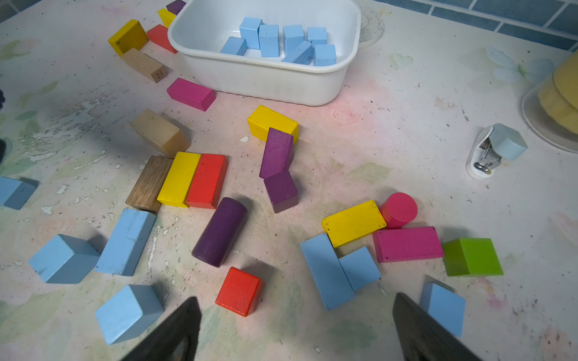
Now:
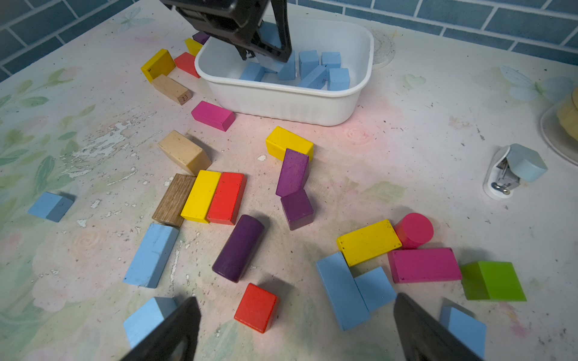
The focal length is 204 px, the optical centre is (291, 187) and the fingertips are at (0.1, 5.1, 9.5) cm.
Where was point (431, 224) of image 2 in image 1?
[415, 204]
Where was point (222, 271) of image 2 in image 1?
[202, 256]
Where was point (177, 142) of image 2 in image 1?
[151, 121]
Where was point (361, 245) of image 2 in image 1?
[346, 226]
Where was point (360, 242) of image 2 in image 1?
[345, 222]
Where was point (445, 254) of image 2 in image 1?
[428, 233]
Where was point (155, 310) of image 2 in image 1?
[130, 298]
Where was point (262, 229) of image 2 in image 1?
[245, 212]
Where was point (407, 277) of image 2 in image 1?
[391, 256]
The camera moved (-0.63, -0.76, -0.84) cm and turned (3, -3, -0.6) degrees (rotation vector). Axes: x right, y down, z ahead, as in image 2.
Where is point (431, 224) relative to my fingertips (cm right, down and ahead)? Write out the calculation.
In image 1: (415, 204)
Lens distortion: small
With the camera's turn undone = (415, 204) rotated by (-3, 3, 0.6) degrees = (431, 217)
Parallax in y = 217 - 224 = -7 px, too small to triangulate
Estimated depth ~ 20.3 cm
Right of the camera ~ 13.9 cm
Down from the camera ~ 3.5 cm
Offset = (right, down, depth) - fingertips = (13.9, 3.5, 20.3) - (0.1, 5.1, 9.5) = (13.8, -1.6, 10.8) cm
Between the fingers? no
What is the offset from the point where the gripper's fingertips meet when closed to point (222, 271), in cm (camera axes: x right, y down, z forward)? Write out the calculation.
In image 1: (202, 256)
Lens distortion: small, but non-square pixels can throw off triangulation
Estimated depth ~ 19.5 cm
Right of the camera ~ -6.7 cm
Down from the camera ~ 7.5 cm
Offset = (right, down, depth) - fingertips = (-6.7, 7.5, 19.5) - (0.1, 5.1, 9.5) = (-6.8, 2.4, 10.0) cm
Between the fingers? no
